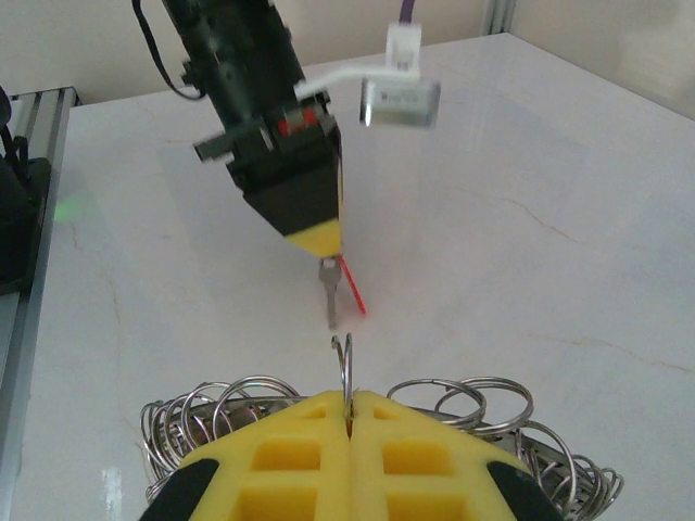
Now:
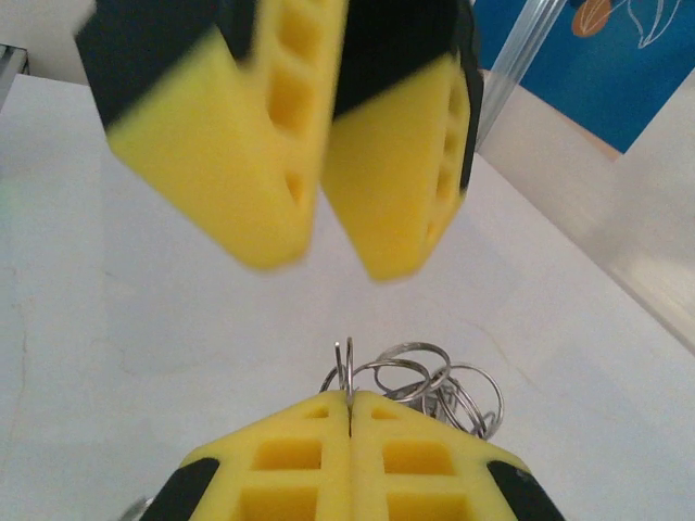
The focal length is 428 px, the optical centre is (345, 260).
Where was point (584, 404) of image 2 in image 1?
[634, 248]
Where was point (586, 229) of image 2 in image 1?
[644, 73]
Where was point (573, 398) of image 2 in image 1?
[621, 245]
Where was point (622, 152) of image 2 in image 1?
out of view
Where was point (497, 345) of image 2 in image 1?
[531, 214]
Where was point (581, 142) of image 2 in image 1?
out of view
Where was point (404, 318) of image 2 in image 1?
[428, 212]
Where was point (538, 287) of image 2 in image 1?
[580, 149]
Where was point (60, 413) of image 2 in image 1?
[146, 338]
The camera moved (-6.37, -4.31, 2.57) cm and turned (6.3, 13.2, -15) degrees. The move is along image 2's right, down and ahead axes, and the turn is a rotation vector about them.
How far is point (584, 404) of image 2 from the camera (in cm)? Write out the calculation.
Match in image 1: (634, 248)
Lens distortion: small
Corrected for the turn = (634, 248) rotated by (-6.3, -13.2, 15) degrees = (499, 349)
Shift in x = 499 - 584 = -85 px
Pixels from centre = 499 - 345 = 154 px
Depth = (focal length × move right - pixels from centre × move ahead) / shift = (428 × (-6.37) - 154 × 2.57) / (-85) = (-2726.36 - 395.78) / (-85) = -3122.14 / (-85) = 36.7 cm
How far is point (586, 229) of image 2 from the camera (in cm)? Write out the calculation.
Match in image 1: (644, 73)
Lens distortion: small
Corrected for the turn = (644, 73) rotated by (-6.3, -13.2, 15) degrees = (536, 204)
Shift in x = 536 - 586 = -50 px
Pixels from centre = 536 - 345 = 191 px
Depth = (focal length × move right - pixels from centre × move ahead) / shift = (428 × (-6.37) - 191 × 2.57) / (-50) = (-2726.36 - 490.87) / (-50) = -3217.23 / (-50) = 64.3 cm
